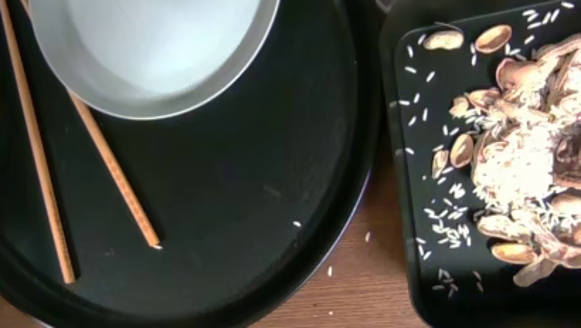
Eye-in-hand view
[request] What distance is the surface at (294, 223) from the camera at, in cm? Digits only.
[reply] 31.0
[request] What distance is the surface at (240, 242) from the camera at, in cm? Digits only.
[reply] 31.7
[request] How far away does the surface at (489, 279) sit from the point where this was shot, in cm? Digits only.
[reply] 29.1
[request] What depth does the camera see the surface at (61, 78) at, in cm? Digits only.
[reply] 31.3
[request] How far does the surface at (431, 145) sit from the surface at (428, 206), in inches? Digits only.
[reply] 1.5
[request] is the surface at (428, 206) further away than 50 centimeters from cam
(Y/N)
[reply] N
